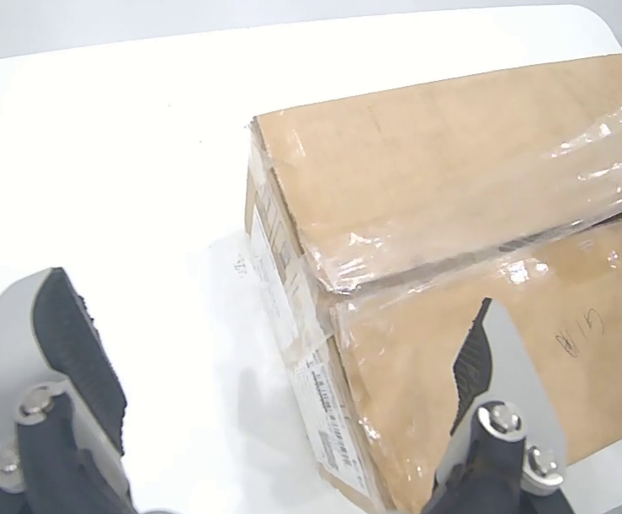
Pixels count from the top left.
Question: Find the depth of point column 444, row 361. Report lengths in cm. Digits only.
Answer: 22

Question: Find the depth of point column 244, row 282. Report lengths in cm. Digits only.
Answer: 38

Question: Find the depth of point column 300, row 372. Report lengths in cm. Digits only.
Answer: 30

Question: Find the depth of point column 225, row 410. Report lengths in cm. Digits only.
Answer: 34

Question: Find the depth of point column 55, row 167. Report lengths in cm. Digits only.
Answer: 38

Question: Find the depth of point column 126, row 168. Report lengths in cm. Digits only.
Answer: 39

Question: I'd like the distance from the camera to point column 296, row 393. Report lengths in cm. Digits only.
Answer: 35

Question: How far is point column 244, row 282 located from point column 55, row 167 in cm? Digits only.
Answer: 22

